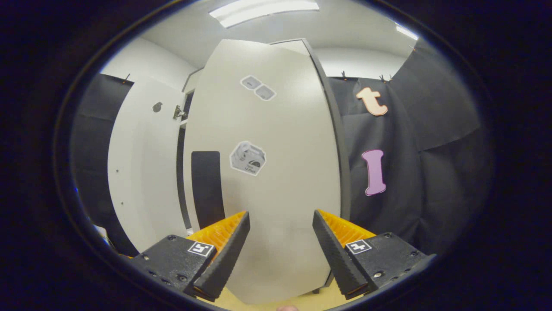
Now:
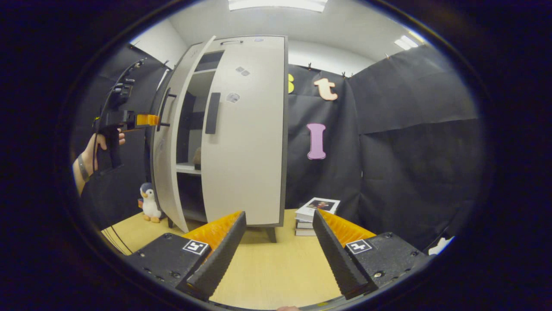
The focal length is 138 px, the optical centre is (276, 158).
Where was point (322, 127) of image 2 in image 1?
[379, 153]
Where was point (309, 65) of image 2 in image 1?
[343, 73]
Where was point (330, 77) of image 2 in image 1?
[371, 85]
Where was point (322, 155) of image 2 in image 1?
[382, 188]
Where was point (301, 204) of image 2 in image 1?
hidden
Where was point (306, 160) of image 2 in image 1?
[365, 197]
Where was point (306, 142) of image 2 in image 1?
[363, 175]
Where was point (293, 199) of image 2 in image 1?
hidden
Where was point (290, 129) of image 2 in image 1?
[344, 162]
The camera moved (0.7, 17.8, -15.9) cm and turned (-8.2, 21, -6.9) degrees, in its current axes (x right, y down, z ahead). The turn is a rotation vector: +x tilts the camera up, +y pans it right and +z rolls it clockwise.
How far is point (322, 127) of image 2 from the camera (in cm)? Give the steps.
Same point in image 1: (379, 153)
Lens distortion: too large to triangulate
Estimated depth ≈ 98.2 cm
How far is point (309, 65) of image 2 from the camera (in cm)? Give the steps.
Same point in image 1: (343, 73)
Lens distortion: too large to triangulate
Estimated depth ≈ 102.0 cm
